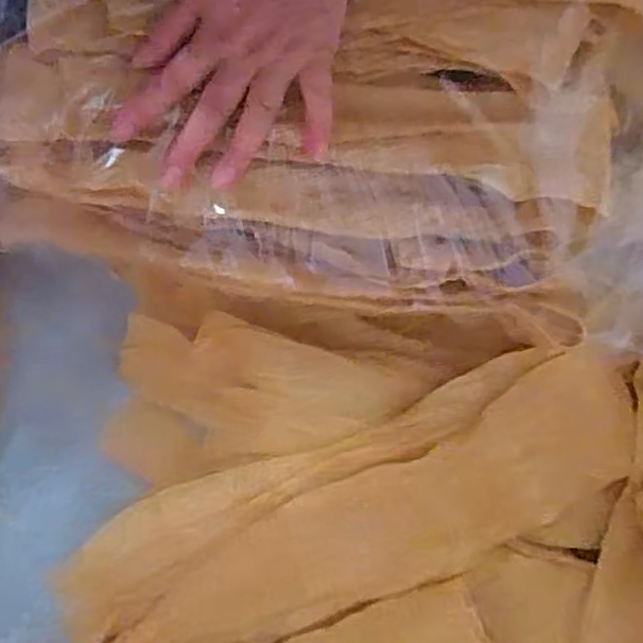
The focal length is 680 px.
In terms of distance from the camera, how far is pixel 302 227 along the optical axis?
1.261ft

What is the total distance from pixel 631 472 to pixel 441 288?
176 millimetres

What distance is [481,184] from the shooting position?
1.194ft

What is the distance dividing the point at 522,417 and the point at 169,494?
0.228m

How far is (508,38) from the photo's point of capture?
1.272 feet

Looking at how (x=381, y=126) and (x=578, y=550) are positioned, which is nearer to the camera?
(x=381, y=126)

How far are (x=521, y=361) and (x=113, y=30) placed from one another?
31.6 centimetres

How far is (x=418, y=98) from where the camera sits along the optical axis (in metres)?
0.390

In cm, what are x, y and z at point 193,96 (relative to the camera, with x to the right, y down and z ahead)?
(-7.4, -13.1, 37.9)

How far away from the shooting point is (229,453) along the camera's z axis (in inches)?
18.13

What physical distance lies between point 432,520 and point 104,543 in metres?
0.209

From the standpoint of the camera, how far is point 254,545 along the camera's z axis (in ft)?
1.477

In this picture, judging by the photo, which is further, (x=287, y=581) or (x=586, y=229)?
(x=287, y=581)

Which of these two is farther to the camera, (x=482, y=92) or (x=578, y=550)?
(x=578, y=550)

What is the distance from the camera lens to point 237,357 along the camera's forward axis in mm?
467

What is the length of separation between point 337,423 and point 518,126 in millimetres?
214

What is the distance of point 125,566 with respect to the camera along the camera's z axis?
1.457 ft

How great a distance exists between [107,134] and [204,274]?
0.103 meters

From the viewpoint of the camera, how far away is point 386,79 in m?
0.392

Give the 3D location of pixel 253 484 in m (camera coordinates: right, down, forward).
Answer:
(-0.046, 0.104, 0.456)

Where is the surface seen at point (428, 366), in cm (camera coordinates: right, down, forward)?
(6.7, 2.7, 45.3)
